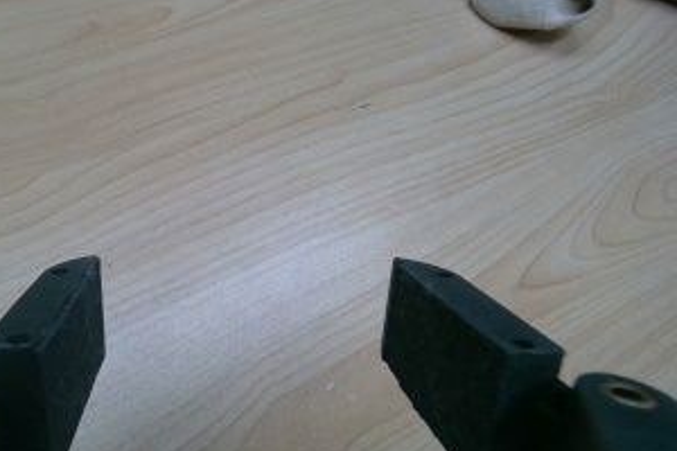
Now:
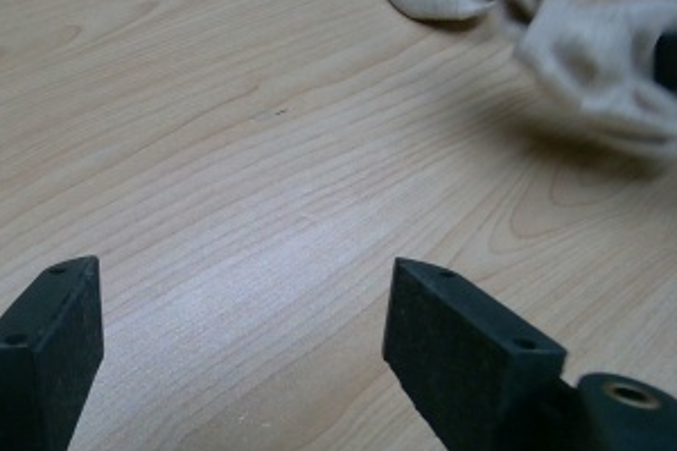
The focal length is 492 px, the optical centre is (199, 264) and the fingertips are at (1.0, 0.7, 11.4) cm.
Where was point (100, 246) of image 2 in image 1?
[191, 216]
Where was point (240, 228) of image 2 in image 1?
[326, 211]
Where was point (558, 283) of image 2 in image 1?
[641, 292]
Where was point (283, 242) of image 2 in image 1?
[367, 228]
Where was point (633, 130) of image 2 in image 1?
out of view
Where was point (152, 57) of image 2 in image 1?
[239, 43]
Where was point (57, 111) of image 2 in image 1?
[149, 86]
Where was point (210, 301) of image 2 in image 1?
[298, 276]
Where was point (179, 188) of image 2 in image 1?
[267, 168]
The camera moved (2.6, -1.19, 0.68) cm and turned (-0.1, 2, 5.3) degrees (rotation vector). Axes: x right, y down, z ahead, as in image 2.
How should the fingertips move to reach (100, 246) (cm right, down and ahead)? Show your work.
Match in image 1: (191, 216)
Lens distortion: small
Without the rotation = (191, 216) rotated by (0.1, -2, -5.3) degrees = (169, 217)
Disparity in x = 169 - 100 = 69 px
Pixels from centre = 169 - 199 = -30 px
Depth = (focal length * move right - pixels from centre * move ahead) / disparity = (492 * 2.6 - (-30) * 0.68) / 69 = (1279.2 - (-20.4)) / 69 = 1299.6 / 69 = 18.8 cm
Right of the camera = (x - centre x) * depth / focal length = (100 - 199) * 18.8 / 492 = -3.8 cm
Down from the camera = (y - centre y) * depth / focal length = (246 - 264) * 18.8 / 492 = -0.7 cm
From the fingertips = (right, down, depth) - fingertips = (-3.8, -0.7, 18.8) - (1.0, 0.7, 11.4) = (-4.8, -1.4, 7.4) cm
Between the fingers? no
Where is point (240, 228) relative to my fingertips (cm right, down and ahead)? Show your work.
Match in image 1: (326, 211)
Lens distortion: small
Without the rotation = (326, 211) rotated by (0.1, -2, -5.3) degrees = (302, 200)
Disparity in x = 302 - 240 = 62 px
Pixels from centre = 302 - 199 = 103 px
Depth = (focal length * move right - pixels from centre * move ahead) / disparity = (492 * 2.6 - 103 * 0.68) / 62 = (1279.2 - 70.04) / 62 = 1209.16 / 62 = 19.5 cm
Right of the camera = (x - centre x) * depth / focal length = (240 - 199) * 19.5 / 492 = 1.6 cm
Down from the camera = (y - centre y) * depth / focal length = (228 - 264) * 19.5 / 492 = -1.4 cm
From the fingertips = (right, down, depth) - fingertips = (1.6, -1.4, 19.5) - (1.0, 0.7, 11.4) = (0.6, -2.1, 8.1) cm
Between the fingers? no
